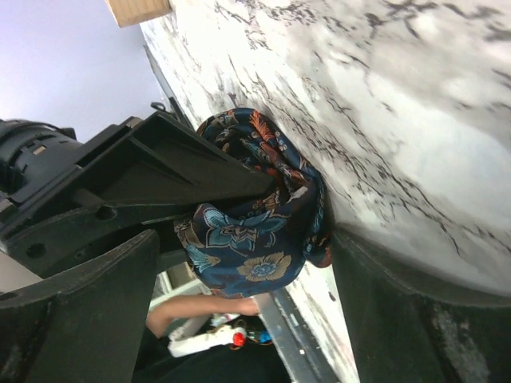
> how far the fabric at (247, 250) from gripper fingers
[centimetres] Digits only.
1.3
